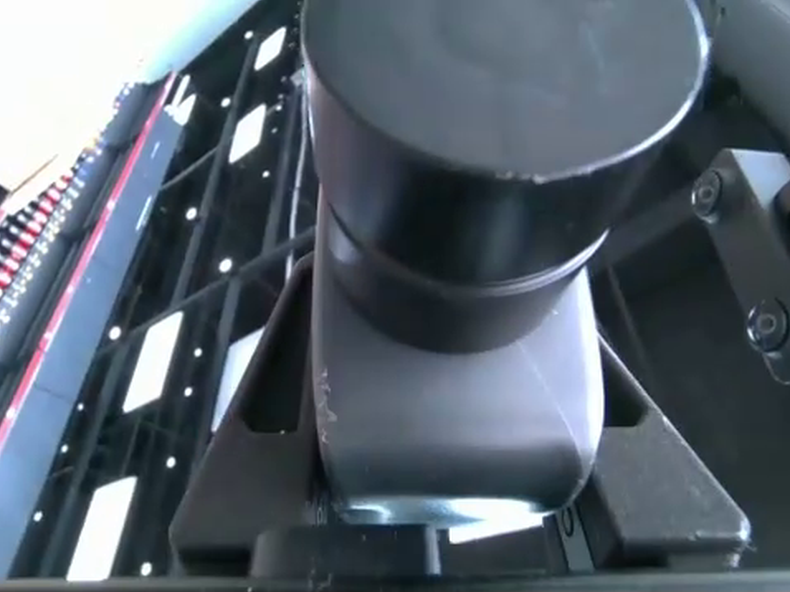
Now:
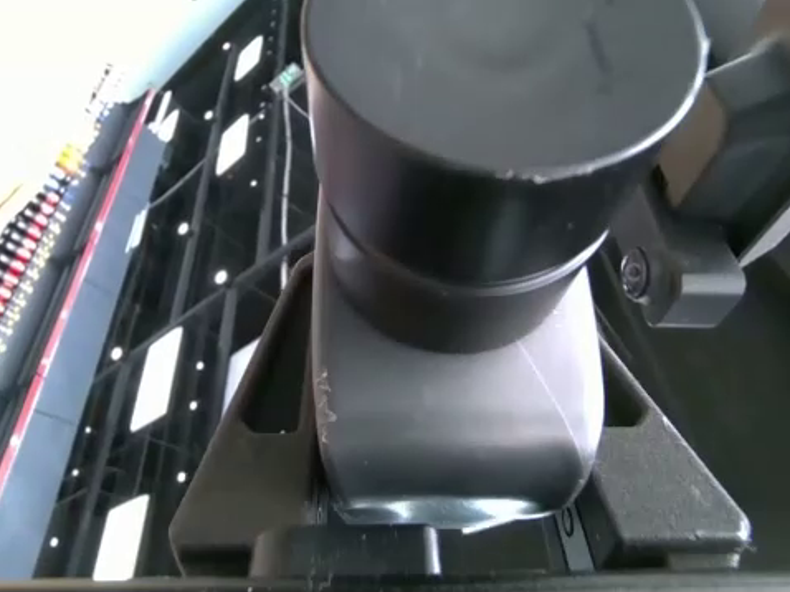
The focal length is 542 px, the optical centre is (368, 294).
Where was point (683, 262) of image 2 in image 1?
out of view
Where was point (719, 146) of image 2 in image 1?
out of view
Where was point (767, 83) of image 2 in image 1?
out of view
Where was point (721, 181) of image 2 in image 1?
out of view
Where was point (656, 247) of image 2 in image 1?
out of view
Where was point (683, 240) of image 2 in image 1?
out of view
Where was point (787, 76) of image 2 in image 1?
out of view
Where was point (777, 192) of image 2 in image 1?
out of view
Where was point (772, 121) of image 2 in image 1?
out of view
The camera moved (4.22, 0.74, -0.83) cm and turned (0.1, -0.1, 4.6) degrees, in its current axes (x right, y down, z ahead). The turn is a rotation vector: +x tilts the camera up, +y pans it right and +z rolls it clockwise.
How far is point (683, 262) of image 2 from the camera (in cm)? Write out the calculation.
Match in image 1: out of view, so can't triangulate
Depth by eye ≈ 17.4 cm
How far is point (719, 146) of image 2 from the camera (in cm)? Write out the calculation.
Match in image 1: out of view, so can't triangulate
Depth by eye ≈ 16.6 cm
